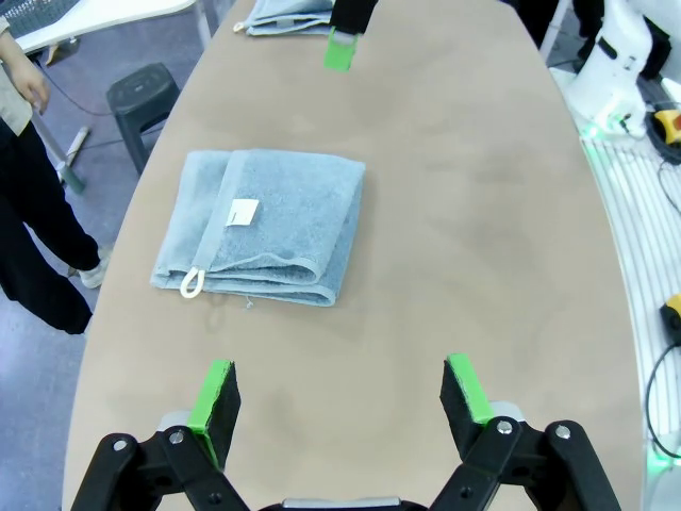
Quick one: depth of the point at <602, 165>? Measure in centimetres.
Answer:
63.4
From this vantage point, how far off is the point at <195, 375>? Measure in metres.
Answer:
0.332
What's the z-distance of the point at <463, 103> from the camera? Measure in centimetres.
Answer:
49.4
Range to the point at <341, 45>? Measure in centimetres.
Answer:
27.3
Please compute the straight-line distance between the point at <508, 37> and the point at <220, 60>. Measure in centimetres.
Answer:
52.3
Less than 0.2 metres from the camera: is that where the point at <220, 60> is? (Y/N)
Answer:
N.
